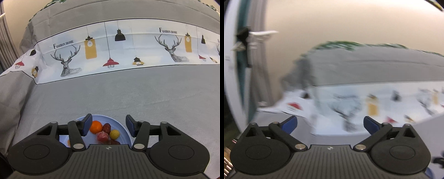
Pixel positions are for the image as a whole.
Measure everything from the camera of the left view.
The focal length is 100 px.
Tell me the distance from the viewpoint to pixel column 47, row 133.
I'd estimate 0.074 m.

Tell me the distance from the viewpoint to pixel column 110, row 138.
I'd estimate 0.238 m.

Tell me the distance from the viewpoint to pixel column 97, row 87.
I'd estimate 0.402 m.

Tell me the distance from the viewpoint to pixel column 55, row 116.
I'd estimate 0.331 m.

